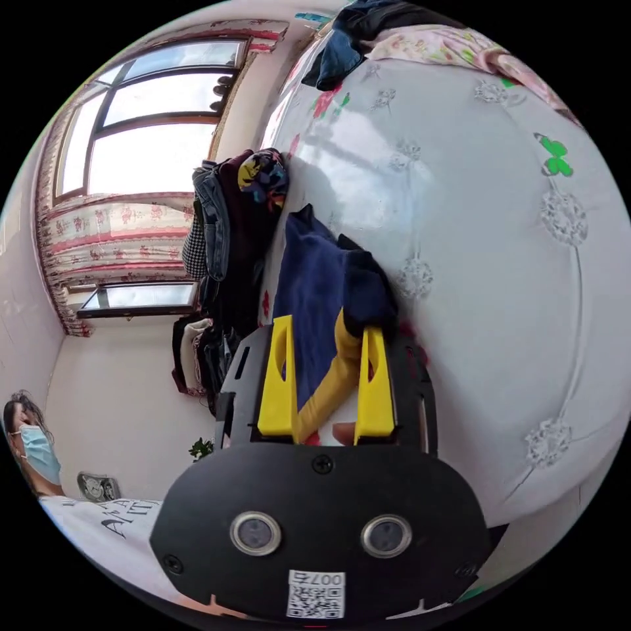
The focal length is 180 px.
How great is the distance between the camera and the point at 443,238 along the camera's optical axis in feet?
0.305

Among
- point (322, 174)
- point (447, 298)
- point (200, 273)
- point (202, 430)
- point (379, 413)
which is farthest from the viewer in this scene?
point (202, 430)

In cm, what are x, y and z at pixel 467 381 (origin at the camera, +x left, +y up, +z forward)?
(-8.8, -3.4, 8.1)

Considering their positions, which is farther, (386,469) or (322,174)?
(322,174)

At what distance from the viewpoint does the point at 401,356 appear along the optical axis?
8.4cm

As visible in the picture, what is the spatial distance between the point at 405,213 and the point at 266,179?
0.352 m

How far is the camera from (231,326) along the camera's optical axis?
0.644 metres

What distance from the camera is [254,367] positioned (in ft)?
0.273

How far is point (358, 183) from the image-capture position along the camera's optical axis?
0.160 meters

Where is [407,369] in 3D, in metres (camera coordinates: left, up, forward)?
(-0.043, -0.022, 0.078)

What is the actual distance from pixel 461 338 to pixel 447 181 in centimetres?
10.2

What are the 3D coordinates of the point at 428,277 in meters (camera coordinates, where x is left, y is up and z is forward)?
(-0.075, 0.029, 0.105)

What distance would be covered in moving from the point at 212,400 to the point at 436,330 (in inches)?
61.13

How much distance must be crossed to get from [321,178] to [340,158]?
0.050 m

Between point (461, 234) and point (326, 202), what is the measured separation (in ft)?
0.617

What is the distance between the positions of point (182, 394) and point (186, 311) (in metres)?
0.760

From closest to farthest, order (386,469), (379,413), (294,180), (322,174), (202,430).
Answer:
(386,469)
(379,413)
(322,174)
(294,180)
(202,430)

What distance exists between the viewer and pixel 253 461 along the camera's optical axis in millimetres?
44

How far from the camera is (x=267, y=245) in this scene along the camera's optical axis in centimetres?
48.5

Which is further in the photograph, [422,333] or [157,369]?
[157,369]

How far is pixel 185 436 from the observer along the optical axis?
3.700 feet

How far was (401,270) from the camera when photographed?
12.5cm
